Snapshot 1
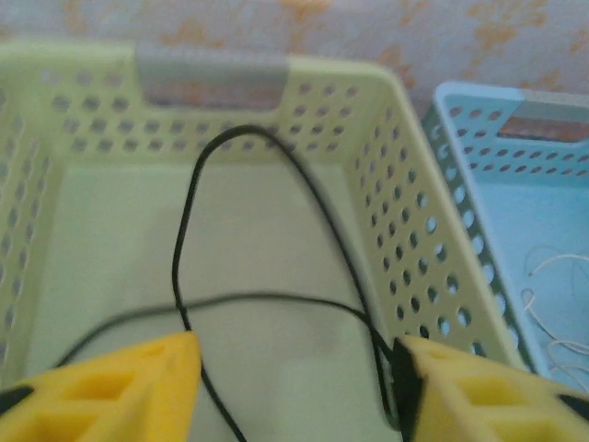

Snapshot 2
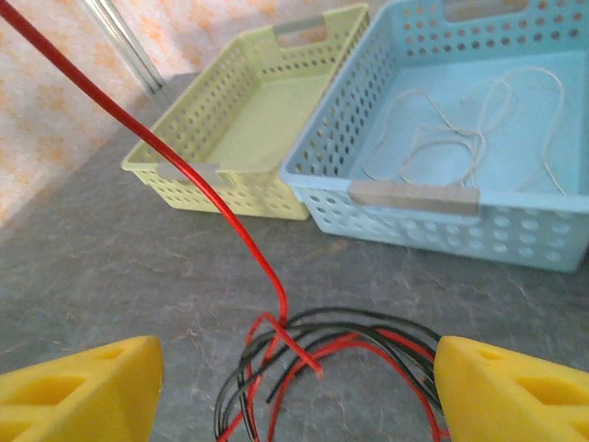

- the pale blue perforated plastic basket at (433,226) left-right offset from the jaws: 3.7 inches right
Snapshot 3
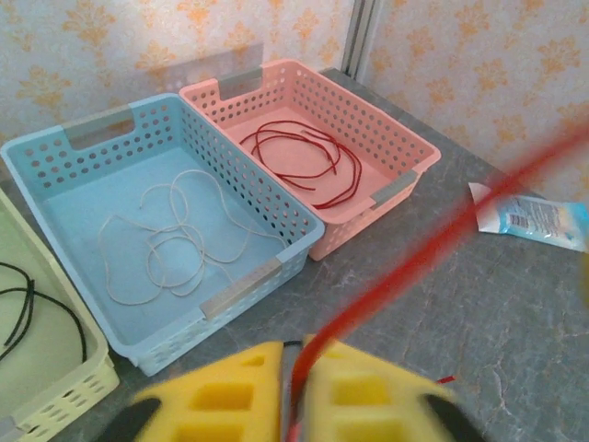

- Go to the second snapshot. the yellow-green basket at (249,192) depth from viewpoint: 13.4 inches
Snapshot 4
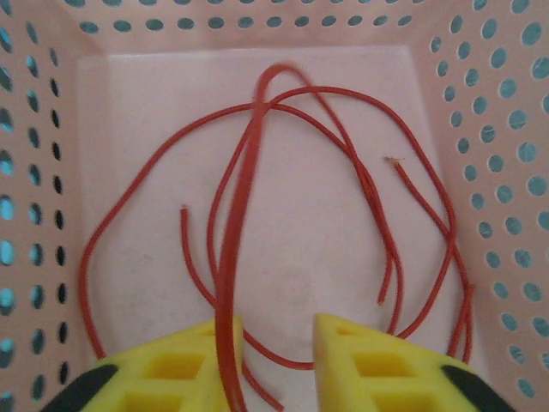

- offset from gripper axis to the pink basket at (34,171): 3.6 inches left, 1.1 inches up
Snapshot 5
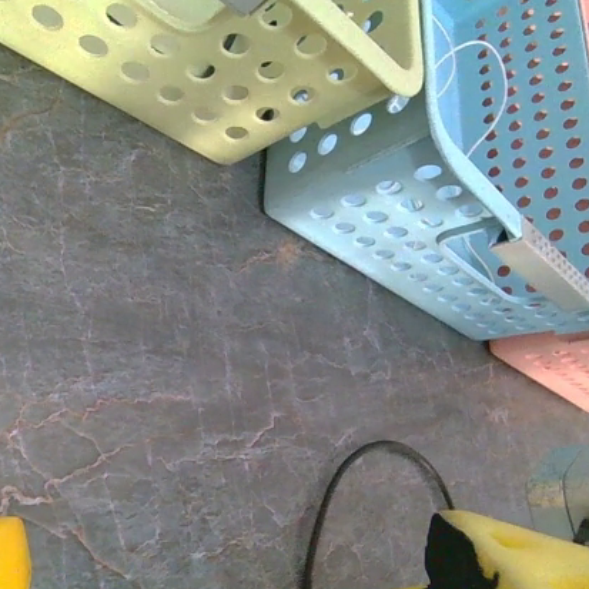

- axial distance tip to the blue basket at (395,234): 6.3 inches
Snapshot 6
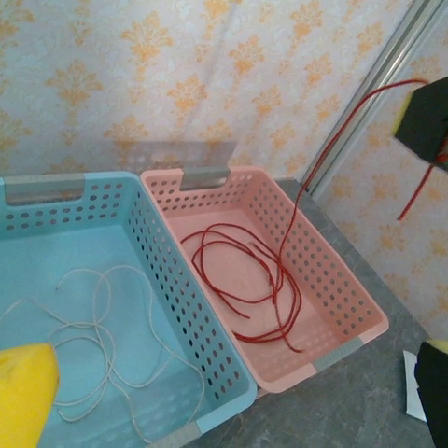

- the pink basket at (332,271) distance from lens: 19.3 inches
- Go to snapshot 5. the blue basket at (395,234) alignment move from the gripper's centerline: 2.8 inches right, 0.3 inches up
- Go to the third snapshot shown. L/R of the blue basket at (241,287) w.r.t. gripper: left
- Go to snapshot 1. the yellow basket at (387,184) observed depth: 8.4 inches
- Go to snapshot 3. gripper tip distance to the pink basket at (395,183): 13.4 inches
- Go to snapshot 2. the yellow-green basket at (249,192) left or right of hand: left
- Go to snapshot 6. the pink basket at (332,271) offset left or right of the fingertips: 5.2 inches right
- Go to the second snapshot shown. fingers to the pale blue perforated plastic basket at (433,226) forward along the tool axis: 6.0 inches
